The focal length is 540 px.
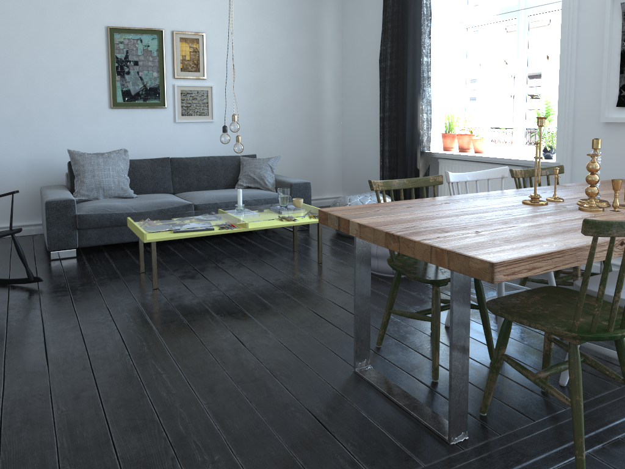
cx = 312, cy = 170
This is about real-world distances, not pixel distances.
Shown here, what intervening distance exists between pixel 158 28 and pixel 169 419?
14.6 feet

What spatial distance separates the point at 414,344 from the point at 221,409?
1039 millimetres

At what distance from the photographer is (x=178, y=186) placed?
213 inches

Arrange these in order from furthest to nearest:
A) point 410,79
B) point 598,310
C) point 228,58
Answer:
point 228,58 → point 410,79 → point 598,310

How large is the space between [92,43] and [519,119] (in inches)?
164

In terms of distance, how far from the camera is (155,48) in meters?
5.61

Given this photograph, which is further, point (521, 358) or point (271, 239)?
point (271, 239)

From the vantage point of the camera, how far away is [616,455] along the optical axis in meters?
1.79

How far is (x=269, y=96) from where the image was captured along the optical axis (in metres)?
6.27

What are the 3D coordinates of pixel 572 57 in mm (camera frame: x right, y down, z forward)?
(1883, -815, 3887)

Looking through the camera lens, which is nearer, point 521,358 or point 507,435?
point 507,435

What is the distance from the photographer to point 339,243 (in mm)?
4763

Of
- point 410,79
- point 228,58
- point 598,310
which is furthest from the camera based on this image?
point 228,58

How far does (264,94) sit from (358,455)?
486cm

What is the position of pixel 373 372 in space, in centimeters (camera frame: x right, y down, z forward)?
(27, 88, 235)

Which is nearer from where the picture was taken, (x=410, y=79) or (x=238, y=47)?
(x=410, y=79)

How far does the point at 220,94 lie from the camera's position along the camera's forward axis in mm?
5983

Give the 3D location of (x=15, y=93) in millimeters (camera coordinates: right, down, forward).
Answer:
(-2784, -718, 5039)

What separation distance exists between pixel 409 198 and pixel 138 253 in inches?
104

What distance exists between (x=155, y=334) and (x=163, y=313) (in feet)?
0.97

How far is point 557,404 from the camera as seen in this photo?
211cm

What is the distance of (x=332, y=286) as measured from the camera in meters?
3.59

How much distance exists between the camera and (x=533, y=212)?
2.30 m
